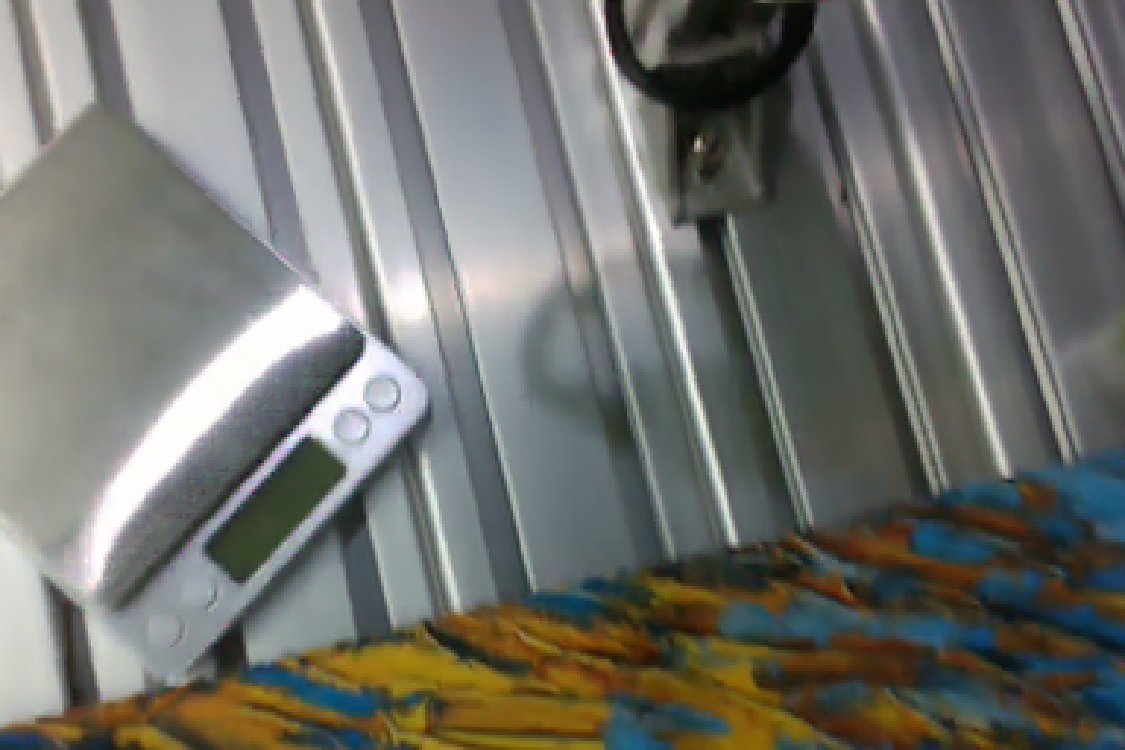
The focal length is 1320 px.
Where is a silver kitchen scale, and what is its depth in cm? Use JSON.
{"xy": [109, 361], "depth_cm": 34.6}
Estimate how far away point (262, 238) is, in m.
0.354
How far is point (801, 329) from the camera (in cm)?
37.4
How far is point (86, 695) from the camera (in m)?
0.351
